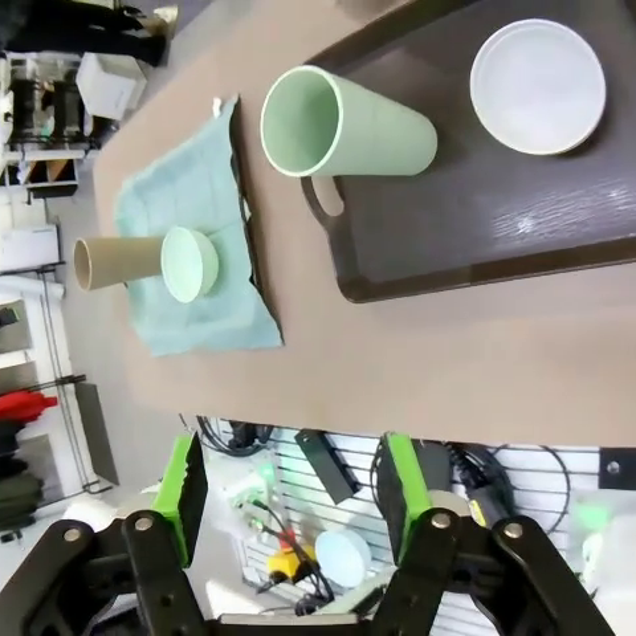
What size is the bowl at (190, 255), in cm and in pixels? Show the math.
Physical size ~ 10.5 cm
Edges: (190, 229), (190, 301)
Size in the image = 301 - 229 = 72 px
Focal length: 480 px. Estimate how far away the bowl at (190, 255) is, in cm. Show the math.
Depth = focal length * physical size / size in the image = 480 * 10.5 / 72 = 70.0 cm
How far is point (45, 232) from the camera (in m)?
3.622
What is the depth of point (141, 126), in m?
0.842
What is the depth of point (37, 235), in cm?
357.6
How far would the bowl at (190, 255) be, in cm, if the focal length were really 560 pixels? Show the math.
Depth = focal length * physical size / size in the image = 560 * 10.5 / 72 = 81.7 cm
